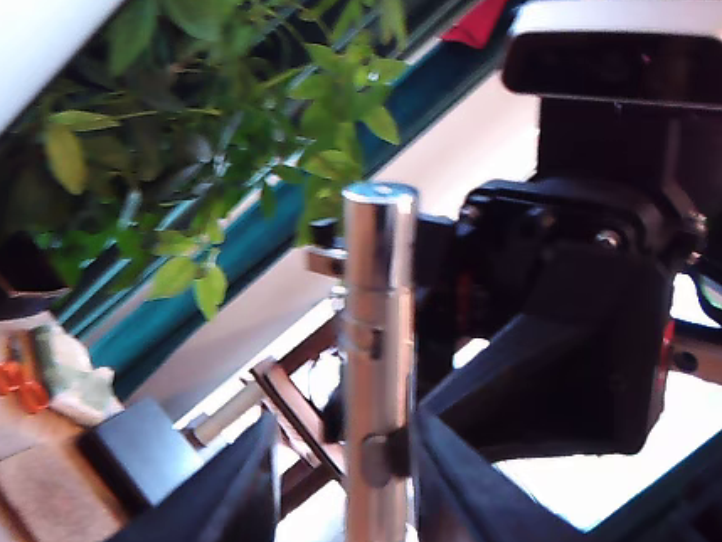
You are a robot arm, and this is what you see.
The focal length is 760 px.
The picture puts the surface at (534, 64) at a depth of 255 mm.
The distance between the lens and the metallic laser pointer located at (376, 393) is 175 mm.
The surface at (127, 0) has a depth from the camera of 521 mm.
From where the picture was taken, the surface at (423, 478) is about 117 mm away.
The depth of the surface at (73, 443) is 648 mm.
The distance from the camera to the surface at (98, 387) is 723 mm.
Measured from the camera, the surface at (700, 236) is 283 mm away.
